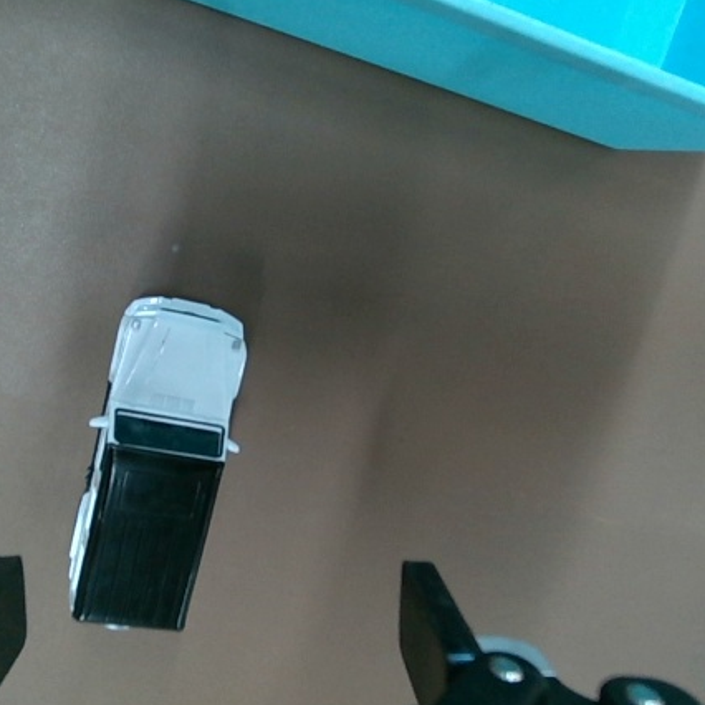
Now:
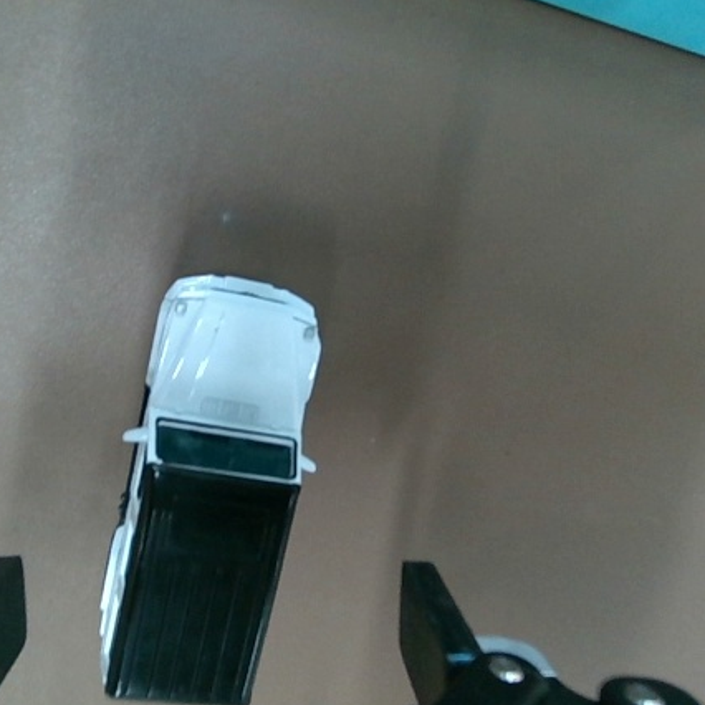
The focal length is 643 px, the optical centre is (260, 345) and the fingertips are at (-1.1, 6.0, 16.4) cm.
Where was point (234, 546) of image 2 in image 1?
[172, 507]
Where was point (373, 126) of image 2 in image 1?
[297, 179]
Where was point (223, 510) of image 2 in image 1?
[165, 480]
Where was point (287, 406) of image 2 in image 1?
[217, 401]
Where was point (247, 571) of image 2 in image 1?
[182, 526]
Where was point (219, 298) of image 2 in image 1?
[166, 317]
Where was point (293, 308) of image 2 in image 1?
[225, 325]
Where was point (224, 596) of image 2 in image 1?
[164, 545]
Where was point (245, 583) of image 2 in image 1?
[181, 535]
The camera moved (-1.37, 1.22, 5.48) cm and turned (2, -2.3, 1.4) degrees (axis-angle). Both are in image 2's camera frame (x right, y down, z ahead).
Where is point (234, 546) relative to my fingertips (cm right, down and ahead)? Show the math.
Same point in image 1: (172, 507)
Lens distortion: small
Without the rotation = (172, 507) rotated by (-2, 2.3, -1.4) degrees = (202, 532)
Disparity in x = 202 - 234 = -32 px
Pixels from centre = 202 - 260 = -58 px
Depth = (focal length · move right - pixels from centre · move ahead) / disparity = (643 · (-1.37) - (-58) · 5.48) / (-32) = (-880.91 - (-317.84)) / (-32) = -563.07 / (-32) = 17.6 cm
Right of the camera = (x - centre x) · depth / focal length = (234 - 260) · 17.6 / 643 = -0.7 cm
Down from the camera = (y - centre y) · depth / focal length = (546 - 345) · 17.6 / 643 = 5.5 cm
Offset = (right, down, depth) - fingertips = (-0.7, 5.5, 17.6) - (-1.1, 6.0, 16.4) = (0.4, -0.5, 1.2) cm
If I closed now, would that point be between the fingertips? maybe
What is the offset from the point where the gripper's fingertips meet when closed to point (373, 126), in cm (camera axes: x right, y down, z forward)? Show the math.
Same point in image 1: (297, 179)
Lens distortion: small
Without the rotation = (297, 179) rotated by (-2, 2.3, -1.4) degrees = (319, 201)
Disparity in y = 201 - 126 = 75 px
Pixels from centre = 201 - 345 = -144 px
Depth = (focal length · move down - pixels from centre · move ahead) / disparity = (643 · 1.22 - (-144) · 5.48) / 75 = (784.46 - (-789.12)) / 75 = 1573.58 / 75 = 21.0 cm
Right of the camera = (x - centre x) · depth / focal length = (373 - 260) · 21.0 / 643 = 3.7 cm
Down from the camera = (y - centre y) · depth / focal length = (126 - 345) · 21.0 / 643 = -7.2 cm
Offset = (right, down, depth) - fingertips = (3.7, -7.2, 21.0) - (-1.1, 6.0, 16.4) = (4.8, -13.2, 4.6) cm
If I closed now, would that point be between the fingertips? no
